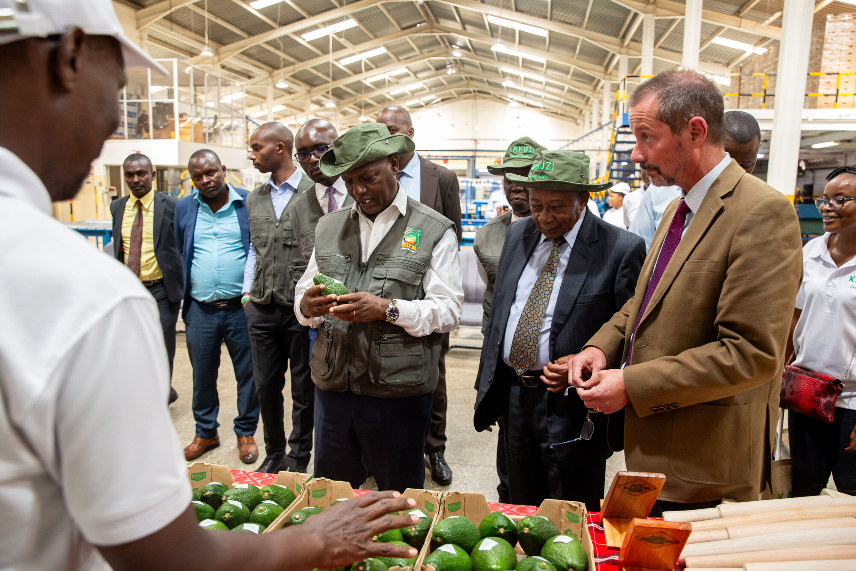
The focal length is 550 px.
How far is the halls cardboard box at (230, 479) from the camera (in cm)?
165.6
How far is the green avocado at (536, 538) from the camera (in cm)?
134.5
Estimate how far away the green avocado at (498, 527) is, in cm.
137.5
